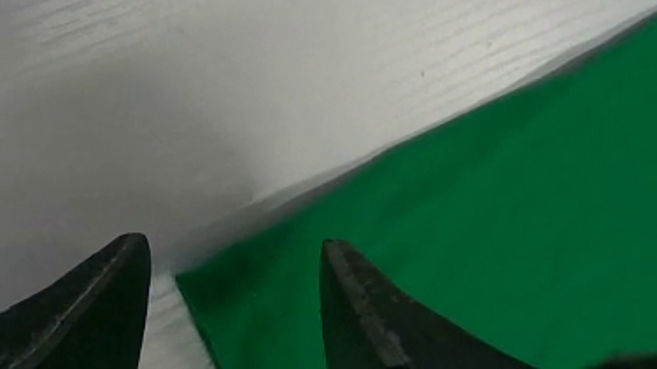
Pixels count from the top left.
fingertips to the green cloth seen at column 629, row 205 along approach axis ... 5.5 cm
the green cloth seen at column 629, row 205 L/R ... Right
